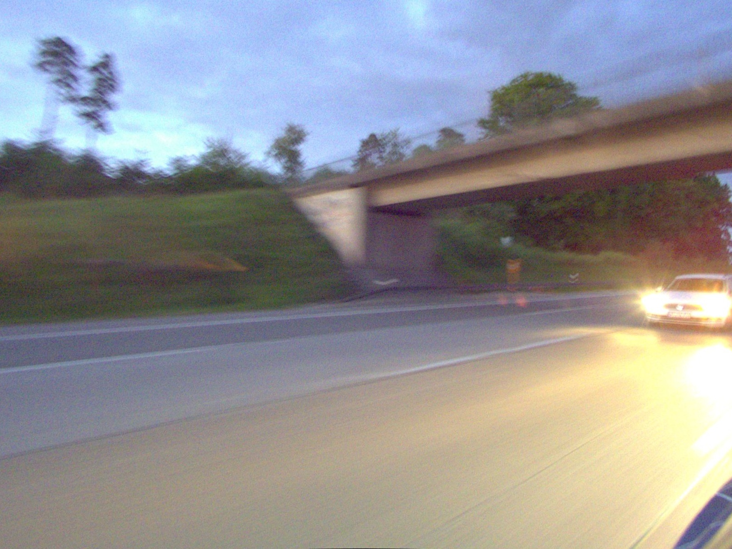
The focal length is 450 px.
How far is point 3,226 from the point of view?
693 inches

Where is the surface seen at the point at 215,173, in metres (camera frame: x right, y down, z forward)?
(-16.56, -10.68, 49.76)

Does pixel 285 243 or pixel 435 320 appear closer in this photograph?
pixel 435 320

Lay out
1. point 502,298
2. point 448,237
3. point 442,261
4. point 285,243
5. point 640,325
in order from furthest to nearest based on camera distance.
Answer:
1. point 448,237
2. point 442,261
3. point 502,298
4. point 285,243
5. point 640,325

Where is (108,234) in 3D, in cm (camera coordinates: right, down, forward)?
(-1087, -161, 1914)

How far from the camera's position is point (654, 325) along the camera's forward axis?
12664 mm

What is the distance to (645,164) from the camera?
49.5 feet

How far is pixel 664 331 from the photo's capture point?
11522 millimetres

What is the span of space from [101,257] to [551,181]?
1791 centimetres

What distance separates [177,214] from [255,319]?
1205 cm

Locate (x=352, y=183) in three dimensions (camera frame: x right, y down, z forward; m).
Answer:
(-0.67, -4.60, 23.81)

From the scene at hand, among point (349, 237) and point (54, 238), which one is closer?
point (54, 238)

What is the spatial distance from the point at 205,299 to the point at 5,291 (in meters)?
6.30

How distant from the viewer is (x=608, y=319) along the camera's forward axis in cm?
1415

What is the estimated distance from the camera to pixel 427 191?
21492mm

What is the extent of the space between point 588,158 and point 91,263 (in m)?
18.4

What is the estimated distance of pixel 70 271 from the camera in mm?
16214

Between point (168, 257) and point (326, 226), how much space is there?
29.7 feet

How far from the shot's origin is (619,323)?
13172 mm

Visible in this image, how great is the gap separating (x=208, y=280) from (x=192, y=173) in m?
36.5

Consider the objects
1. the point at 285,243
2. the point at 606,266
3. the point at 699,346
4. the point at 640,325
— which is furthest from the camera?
the point at 606,266

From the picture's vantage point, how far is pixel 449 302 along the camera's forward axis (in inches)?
867

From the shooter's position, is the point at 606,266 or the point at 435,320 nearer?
the point at 435,320
